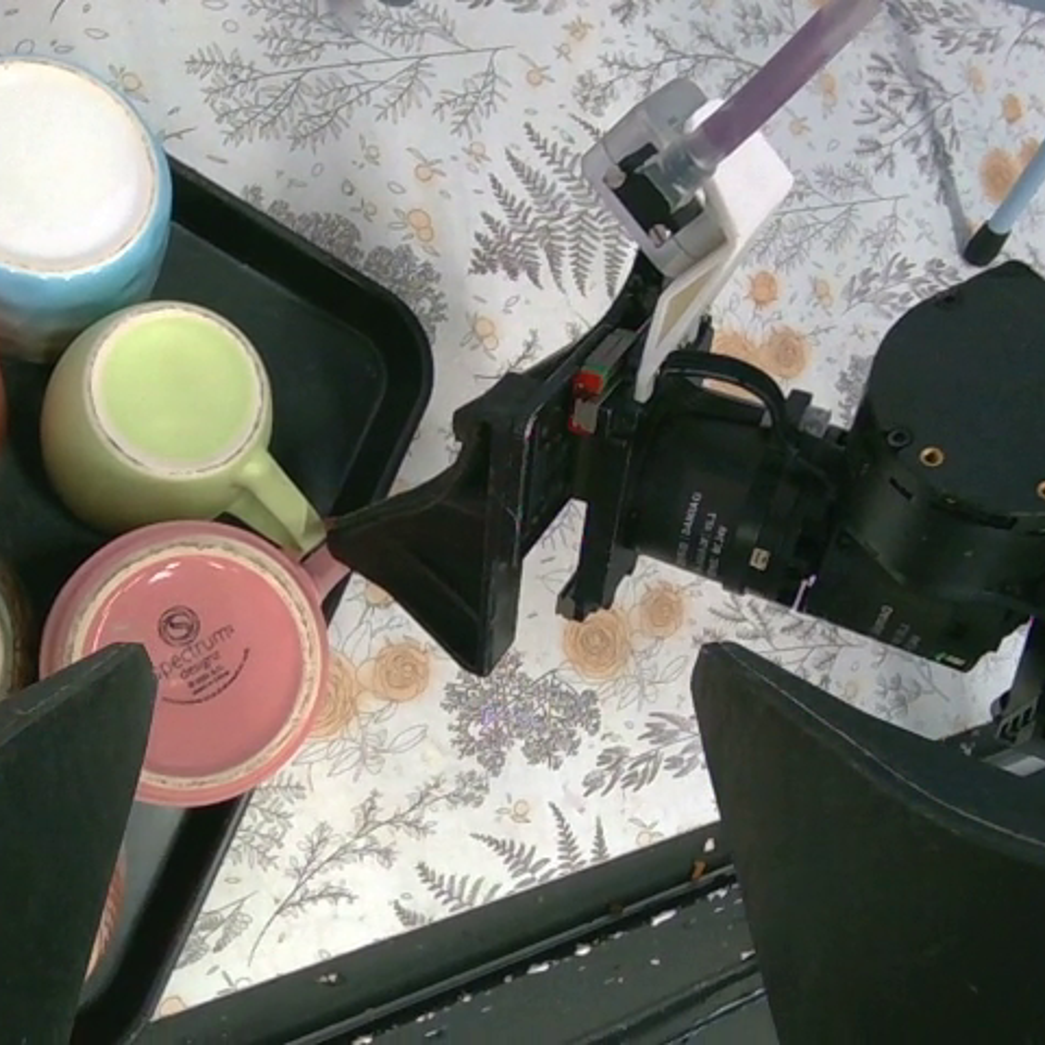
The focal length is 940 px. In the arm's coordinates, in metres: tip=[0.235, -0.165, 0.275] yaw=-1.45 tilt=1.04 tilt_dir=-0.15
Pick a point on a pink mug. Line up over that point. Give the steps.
Pink mug: pixel (190, 588)
Going straight down, the gripper lands at: (232, 641)
Offset right in the image ≈ -0.013 m
Offset up in the image ≈ 0.016 m
Image right, in the arm's axes = (cos(yaw), sin(yaw)) = (cos(-1.45), sin(-1.45)) = (0.121, -0.993)
Image up, in the arm's axes = (-sin(yaw), cos(yaw)) = (0.993, 0.121)
Move = offset right × image right + offset up × image up = -0.013 × (0.121, -0.993) + 0.016 × (0.993, 0.121) = (0.014, 0.015) m
Goal = tip + move = (0.235, -0.165) + (0.014, 0.015) = (0.249, -0.150) m
Length of the move = √(0.014² + 0.015²) = 0.021 m
Lined up before moving (within 0.02 m)? 0.021 ≥ 0.02, so no
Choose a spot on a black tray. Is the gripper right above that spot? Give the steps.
Black tray: pixel (338, 336)
Going straight down, the gripper lands at: (232, 641)
Offset right in the image ≈ 0.067 m
Offset up in the image ≈ 0.137 m
Image right, in the arm's axes = (cos(yaw), sin(yaw)) = (cos(-1.45), sin(-1.45)) = (0.121, -0.993)
Image up, in the arm's axes = (-sin(yaw), cos(yaw)) = (0.993, 0.121)
Move = offset right × image right + offset up × image up = 0.067 × (0.121, -0.993) + 0.137 × (0.993, 0.121) = (0.144, -0.050) m
Goal = tip + move = (0.235, -0.165) + (0.144, -0.050) = (0.379, -0.215) m
Length of the move = √(0.144² + (-0.050)²) = 0.152 m
Lined up (within 0.02 m)? 0.152 ≥ 0.02, so no
